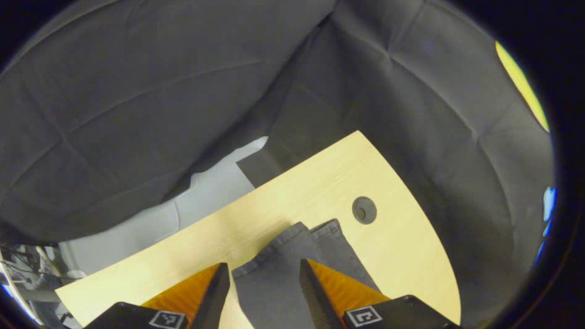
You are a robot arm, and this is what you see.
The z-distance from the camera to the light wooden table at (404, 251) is 0.330m.
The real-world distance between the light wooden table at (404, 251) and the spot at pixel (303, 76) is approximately 0.810m.
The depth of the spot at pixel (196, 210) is 0.963m.
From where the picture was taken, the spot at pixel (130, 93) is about 0.392m away.
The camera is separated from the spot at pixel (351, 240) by 0.317m.
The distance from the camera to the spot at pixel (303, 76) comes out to 0.795m.
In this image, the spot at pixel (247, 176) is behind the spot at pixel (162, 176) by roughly 0.409m.
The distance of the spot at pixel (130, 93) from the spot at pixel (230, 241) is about 0.541m.
